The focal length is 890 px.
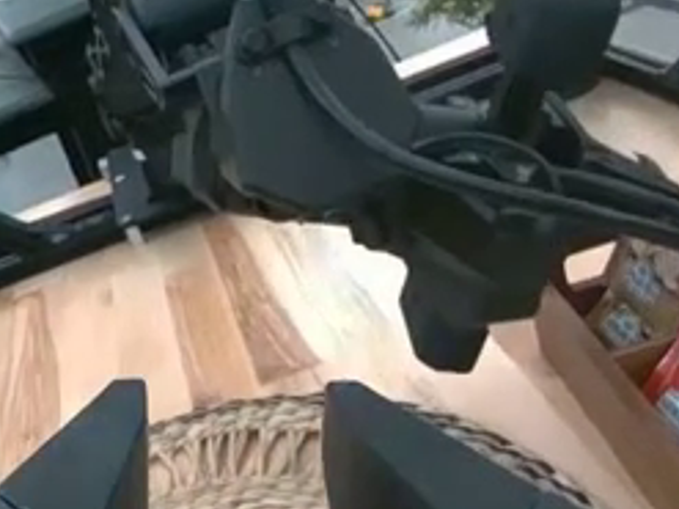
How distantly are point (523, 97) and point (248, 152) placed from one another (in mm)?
126

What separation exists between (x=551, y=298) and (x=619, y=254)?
1.54 inches

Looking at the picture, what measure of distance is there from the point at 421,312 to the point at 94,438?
353 mm

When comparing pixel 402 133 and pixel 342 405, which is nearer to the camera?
pixel 342 405

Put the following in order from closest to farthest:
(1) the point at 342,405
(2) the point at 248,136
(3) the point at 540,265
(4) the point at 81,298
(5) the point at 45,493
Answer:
(5) the point at 45,493, (1) the point at 342,405, (2) the point at 248,136, (3) the point at 540,265, (4) the point at 81,298

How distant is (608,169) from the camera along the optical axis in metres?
0.399

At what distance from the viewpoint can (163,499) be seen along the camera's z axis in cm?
46.7

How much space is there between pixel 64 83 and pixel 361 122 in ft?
2.919

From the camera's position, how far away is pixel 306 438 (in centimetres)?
48.3

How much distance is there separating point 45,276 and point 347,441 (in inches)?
28.35

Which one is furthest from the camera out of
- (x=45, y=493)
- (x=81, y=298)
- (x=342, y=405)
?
(x=81, y=298)

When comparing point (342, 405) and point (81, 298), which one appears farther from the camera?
point (81, 298)

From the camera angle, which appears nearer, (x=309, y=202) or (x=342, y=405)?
(x=342, y=405)

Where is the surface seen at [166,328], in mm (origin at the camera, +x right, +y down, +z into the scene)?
(-124, 53, 629)

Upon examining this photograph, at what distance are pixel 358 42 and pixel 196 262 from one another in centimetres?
42.2

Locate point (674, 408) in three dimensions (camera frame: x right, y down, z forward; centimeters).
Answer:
(13.0, 6.2, 39.2)

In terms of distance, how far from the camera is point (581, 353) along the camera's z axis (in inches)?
17.36

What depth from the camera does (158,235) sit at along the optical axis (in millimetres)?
769

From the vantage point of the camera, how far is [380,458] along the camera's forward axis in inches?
3.45

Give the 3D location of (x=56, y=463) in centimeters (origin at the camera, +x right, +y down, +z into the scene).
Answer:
(-2.6, 1.9, 7.8)

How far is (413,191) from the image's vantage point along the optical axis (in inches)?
14.18

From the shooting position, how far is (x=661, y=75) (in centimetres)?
72.4

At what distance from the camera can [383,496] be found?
3.45 inches
